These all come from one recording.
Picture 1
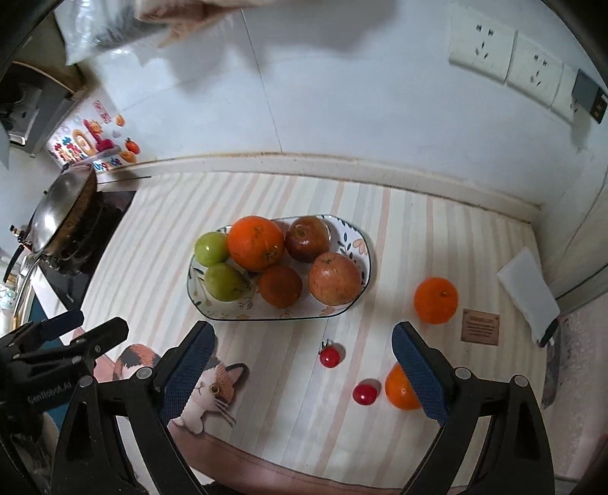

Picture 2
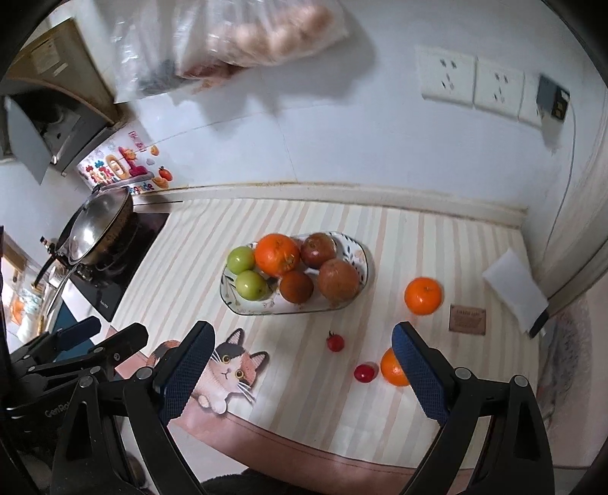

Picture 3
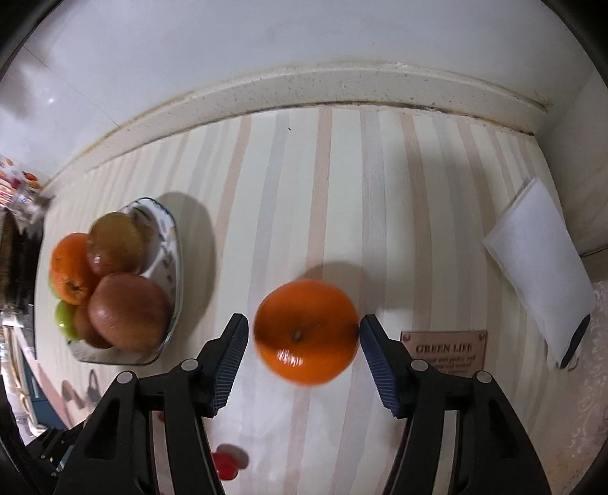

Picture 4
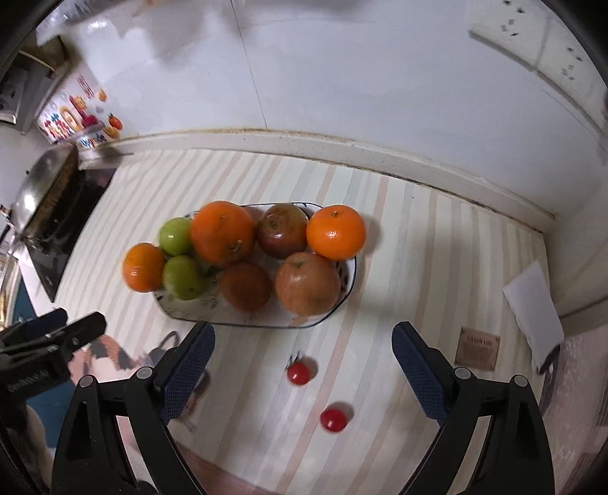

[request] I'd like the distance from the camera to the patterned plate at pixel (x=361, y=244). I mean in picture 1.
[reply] 328 millimetres
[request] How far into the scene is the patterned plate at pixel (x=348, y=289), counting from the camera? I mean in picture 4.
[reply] 251 millimetres
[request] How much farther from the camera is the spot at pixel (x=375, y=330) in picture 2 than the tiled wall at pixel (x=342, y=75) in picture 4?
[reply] 131 millimetres
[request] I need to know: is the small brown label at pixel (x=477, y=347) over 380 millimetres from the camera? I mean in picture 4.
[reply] nope
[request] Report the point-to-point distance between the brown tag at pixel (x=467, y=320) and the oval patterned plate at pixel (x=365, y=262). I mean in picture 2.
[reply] 211 millimetres
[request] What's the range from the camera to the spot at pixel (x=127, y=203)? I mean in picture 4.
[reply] 396 millimetres
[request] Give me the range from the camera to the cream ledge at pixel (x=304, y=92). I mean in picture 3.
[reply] 189 millimetres
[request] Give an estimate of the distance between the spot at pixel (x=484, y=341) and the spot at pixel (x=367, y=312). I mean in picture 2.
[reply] 220 millimetres
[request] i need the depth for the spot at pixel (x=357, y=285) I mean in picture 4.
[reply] 280 millimetres
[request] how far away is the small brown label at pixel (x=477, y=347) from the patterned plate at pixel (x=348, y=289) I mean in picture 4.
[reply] 197 millimetres
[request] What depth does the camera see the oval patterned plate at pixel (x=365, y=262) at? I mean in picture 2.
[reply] 394 millimetres
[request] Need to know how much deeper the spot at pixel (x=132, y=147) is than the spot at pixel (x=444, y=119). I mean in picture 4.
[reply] 233 millimetres
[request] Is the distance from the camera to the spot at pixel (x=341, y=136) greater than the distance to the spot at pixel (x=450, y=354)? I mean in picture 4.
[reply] yep
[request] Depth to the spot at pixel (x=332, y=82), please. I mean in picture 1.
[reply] 264 millimetres
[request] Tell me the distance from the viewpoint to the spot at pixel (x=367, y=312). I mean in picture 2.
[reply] 375 millimetres
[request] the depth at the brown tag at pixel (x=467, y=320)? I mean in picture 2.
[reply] 318 millimetres
